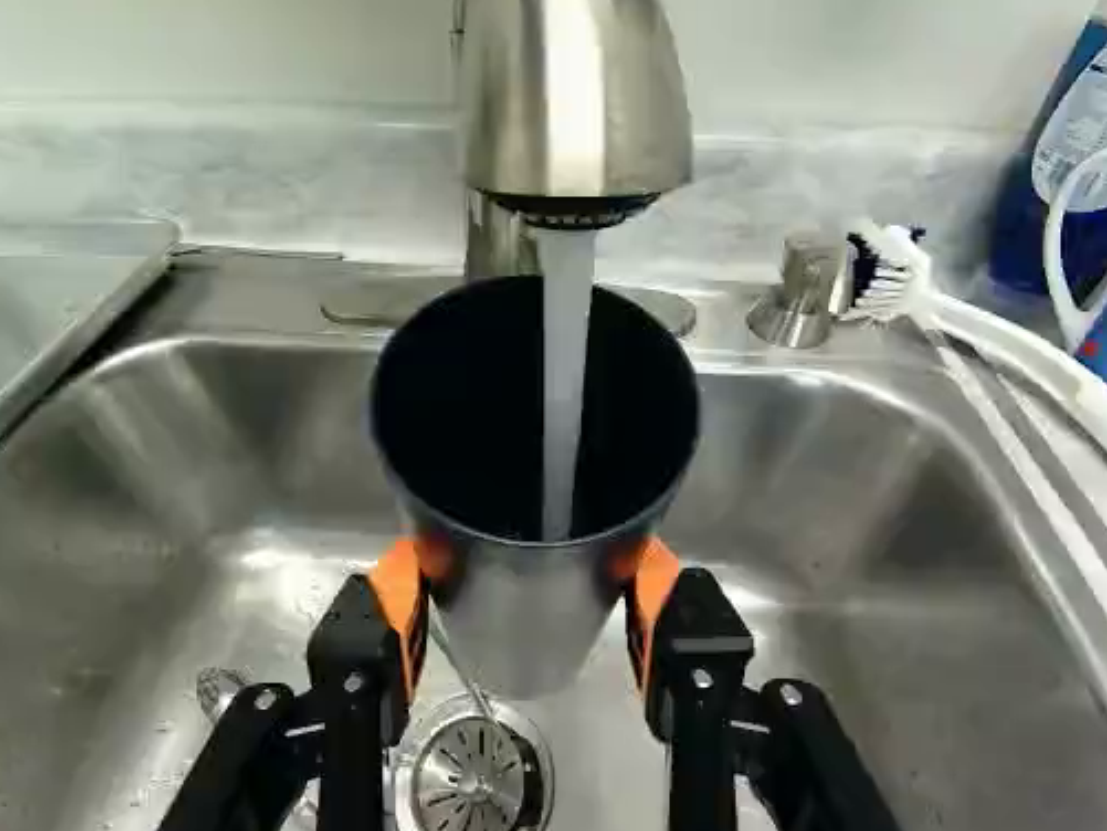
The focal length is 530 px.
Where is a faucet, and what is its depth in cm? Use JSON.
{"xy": [577, 135], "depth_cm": 10.0}
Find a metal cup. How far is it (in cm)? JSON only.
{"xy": [454, 401], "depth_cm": 13.6}
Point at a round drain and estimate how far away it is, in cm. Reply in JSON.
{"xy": [473, 783], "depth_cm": 37.5}
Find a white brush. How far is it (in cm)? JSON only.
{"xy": [902, 290], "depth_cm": 33.7}
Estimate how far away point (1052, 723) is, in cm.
22.7
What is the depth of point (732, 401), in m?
0.349
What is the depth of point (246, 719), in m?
0.116
